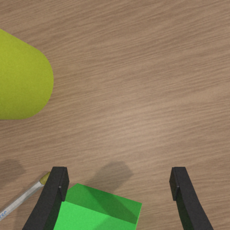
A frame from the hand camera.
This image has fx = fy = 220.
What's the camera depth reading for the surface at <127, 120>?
7.7 inches
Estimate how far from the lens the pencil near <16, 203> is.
8.3 inches
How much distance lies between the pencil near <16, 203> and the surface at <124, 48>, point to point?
6.9 inches
